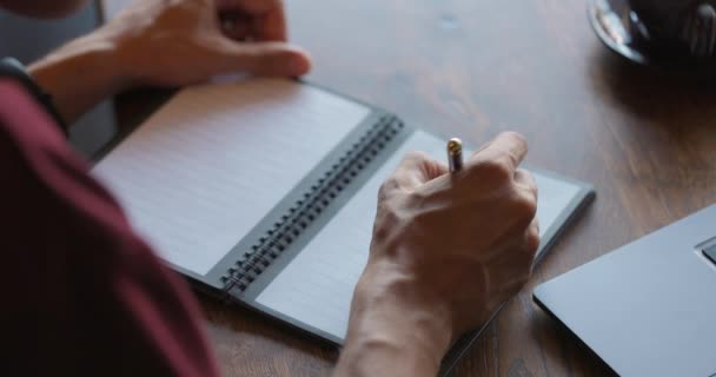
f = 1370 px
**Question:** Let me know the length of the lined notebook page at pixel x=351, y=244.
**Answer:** 19.6 centimeters

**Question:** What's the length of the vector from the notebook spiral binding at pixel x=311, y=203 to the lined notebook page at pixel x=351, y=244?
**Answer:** 4.4 centimeters

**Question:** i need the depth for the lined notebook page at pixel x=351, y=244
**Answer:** 83.4 centimeters

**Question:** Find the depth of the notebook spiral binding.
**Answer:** 85.9 centimeters

